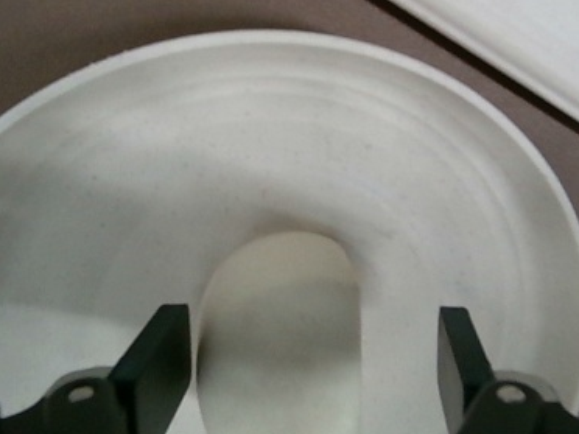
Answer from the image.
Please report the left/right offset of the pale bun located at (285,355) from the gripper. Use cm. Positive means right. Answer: -0.6
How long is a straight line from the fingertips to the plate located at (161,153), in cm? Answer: 6.8
